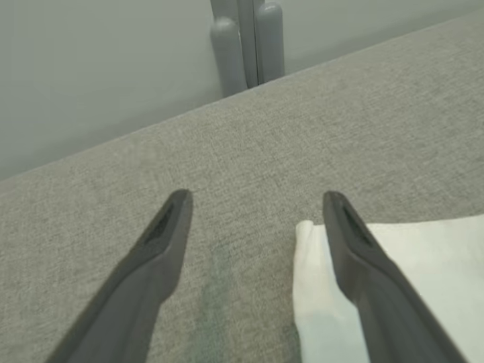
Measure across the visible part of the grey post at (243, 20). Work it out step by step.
True size ≈ 10.2 cm
Edge pixels: (212, 24), (282, 16)
Size in pixels = √((282 - 212)² + (24 - 16)²) = 70 px
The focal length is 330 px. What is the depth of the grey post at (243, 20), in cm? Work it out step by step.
Distance = focal length · true size / size in pixels = 330 · 10.2 / 70 = 48.1 cm
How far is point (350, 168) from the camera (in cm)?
15.1
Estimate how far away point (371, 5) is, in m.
0.501
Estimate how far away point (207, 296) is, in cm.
12.4
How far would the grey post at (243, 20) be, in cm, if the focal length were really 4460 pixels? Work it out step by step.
Distance = focal length · true size / size in pixels = 4460 · 10.2 / 70 = 649.9 cm
